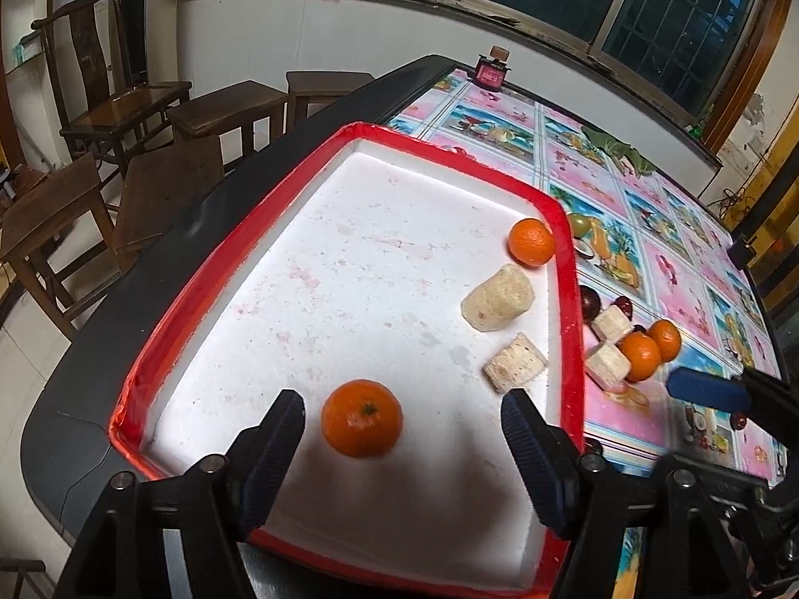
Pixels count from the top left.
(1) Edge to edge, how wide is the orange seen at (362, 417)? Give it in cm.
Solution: 3.4
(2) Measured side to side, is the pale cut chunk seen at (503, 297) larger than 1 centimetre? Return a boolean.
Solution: True
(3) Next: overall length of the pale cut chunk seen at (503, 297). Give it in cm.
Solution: 4.4
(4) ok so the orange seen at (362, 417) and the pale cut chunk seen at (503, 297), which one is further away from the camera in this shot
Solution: pale cut chunk
